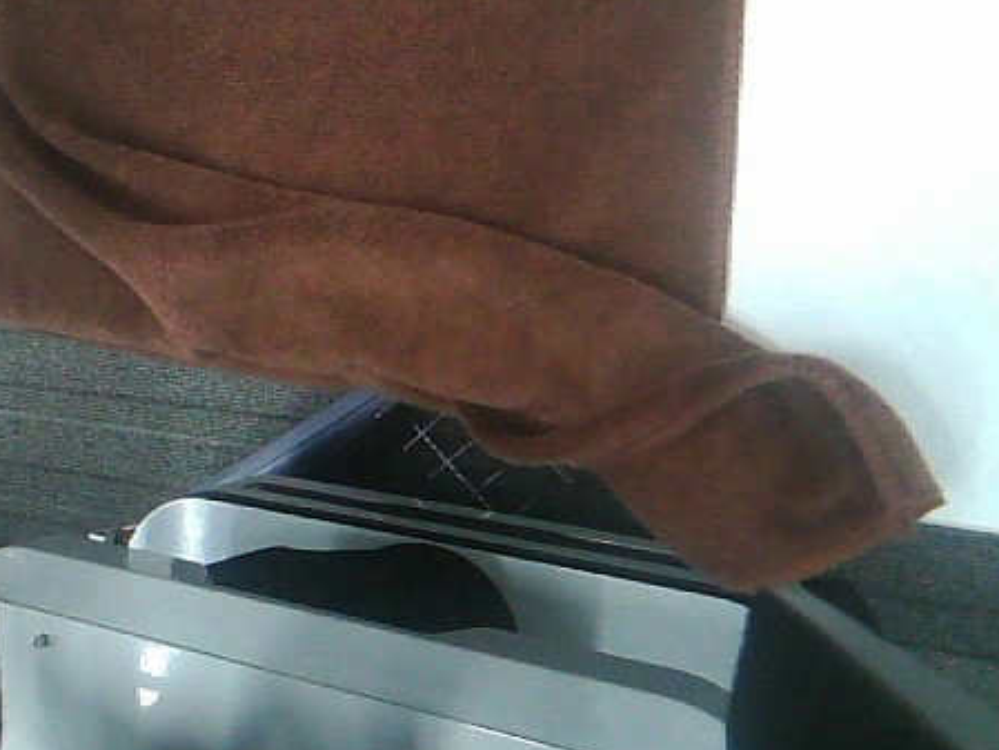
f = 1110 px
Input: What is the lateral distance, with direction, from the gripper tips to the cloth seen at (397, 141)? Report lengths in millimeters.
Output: I'd say 13 millimeters right.
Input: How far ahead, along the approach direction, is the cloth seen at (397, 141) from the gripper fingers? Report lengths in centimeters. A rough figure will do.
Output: Looks like 21 centimeters.
